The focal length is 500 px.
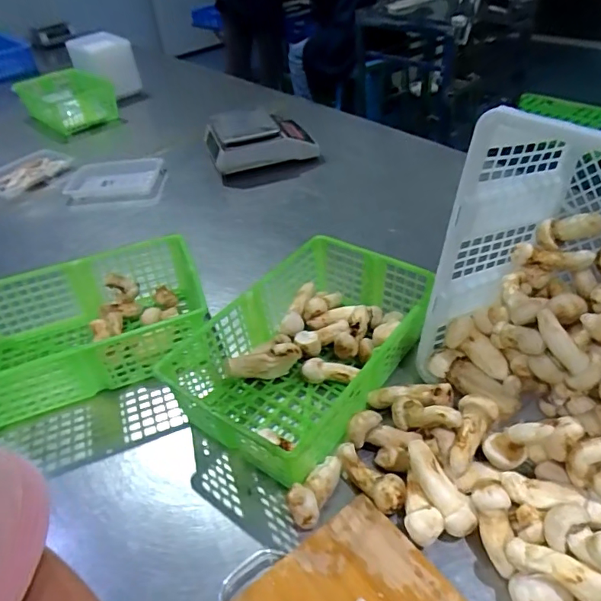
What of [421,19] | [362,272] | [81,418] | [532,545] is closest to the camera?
[532,545]

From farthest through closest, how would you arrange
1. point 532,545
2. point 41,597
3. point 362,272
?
point 362,272 → point 532,545 → point 41,597

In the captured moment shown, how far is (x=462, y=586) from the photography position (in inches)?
18.74

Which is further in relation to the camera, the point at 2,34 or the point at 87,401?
the point at 2,34

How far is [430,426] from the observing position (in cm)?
56.2

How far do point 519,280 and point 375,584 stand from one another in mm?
381

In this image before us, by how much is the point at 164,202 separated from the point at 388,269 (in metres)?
0.571

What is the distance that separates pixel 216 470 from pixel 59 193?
0.798m

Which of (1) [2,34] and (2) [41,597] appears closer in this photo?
(2) [41,597]

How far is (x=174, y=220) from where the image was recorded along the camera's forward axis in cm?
100.3

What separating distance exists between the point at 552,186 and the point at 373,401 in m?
0.338

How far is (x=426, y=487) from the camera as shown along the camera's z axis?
516 mm

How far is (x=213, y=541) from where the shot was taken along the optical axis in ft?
1.711

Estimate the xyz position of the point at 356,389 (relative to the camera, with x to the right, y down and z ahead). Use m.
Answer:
(0.065, 0.102, 0.568)

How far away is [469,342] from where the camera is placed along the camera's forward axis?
61.1 cm

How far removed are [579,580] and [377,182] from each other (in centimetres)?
87.9

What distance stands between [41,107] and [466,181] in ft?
4.652

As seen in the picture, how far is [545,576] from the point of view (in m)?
0.428

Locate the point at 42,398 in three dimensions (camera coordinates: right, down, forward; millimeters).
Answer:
(-338, 127, 651)

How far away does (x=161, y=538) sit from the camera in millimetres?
530

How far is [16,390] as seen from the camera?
0.643 m

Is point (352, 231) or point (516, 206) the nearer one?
point (516, 206)

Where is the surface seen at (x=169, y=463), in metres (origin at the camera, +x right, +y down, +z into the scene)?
(-0.156, 0.195, 0.595)
